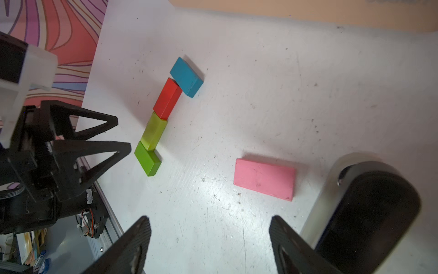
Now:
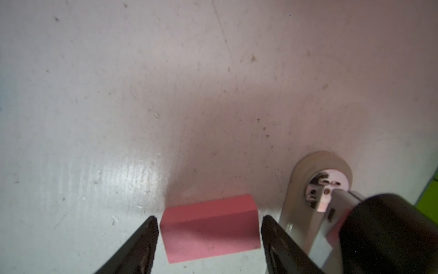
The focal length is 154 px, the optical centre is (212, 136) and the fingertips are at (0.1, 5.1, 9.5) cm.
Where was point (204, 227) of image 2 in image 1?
[258, 169]
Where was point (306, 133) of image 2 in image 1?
[351, 137]
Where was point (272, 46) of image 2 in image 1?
[331, 78]
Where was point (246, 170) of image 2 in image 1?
[296, 150]
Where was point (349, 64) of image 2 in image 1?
[401, 93]
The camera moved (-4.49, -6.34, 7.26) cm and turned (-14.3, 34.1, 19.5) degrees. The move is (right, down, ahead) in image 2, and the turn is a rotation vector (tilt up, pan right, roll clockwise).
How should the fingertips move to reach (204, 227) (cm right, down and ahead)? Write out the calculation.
In image 1: (258, 169)
Lens distortion: small
With the camera's turn undone = (258, 169) rotated by (14.3, -34.1, -19.5) degrees = (167, 129)
Parallax in y = 129 - 227 = -98 px
Pixels from centre = 129 - 136 = -7 px
Depth = (focal length * move down - pixels from centre * move ahead) / parallax = (154 * (-6.34) - (-7) * 7.26) / (-98) = (-976.36 - (-50.82)) / (-98) = -925.54 / (-98) = 9.4 cm
Right of the camera ≈ -0.5 cm
Down from the camera ≈ 5.2 cm
Offset = (right, down, depth) - fingertips = (-0.5, 5.2, 9.4) - (0.1, 5.1, 9.5) = (-0.6, 0.1, -0.1) cm
If I closed now, would that point be between the fingertips? yes
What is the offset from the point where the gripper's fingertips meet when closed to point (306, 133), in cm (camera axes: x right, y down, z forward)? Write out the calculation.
In image 1: (351, 137)
Lens distortion: small
With the camera's turn undone = (351, 137) rotated by (14.3, -34.1, -19.5) degrees = (226, 78)
Parallax in x = 226 - 306 = -80 px
Pixels from centre = 226 - 212 = 14 px
Depth = (focal length * move right - pixels from centre * move ahead) / parallax = (154 * (-4.49) - 14 * 7.26) / (-80) = (-691.46 - 101.64) / (-80) = -793.1 / (-80) = 9.9 cm
Right of the camera = (x - centre x) * depth / focal length = (306 - 212) * 9.9 / 154 = 6.0 cm
Down from the camera = (y - centre y) * depth / focal length = (133 - 136) * 9.9 / 154 = -0.2 cm
Offset = (right, down, depth) - fingertips = (6.0, -0.2, 9.9) - (0.1, 5.1, 9.5) = (5.9, -5.3, 0.4) cm
If I closed now, would that point be between the fingertips? no
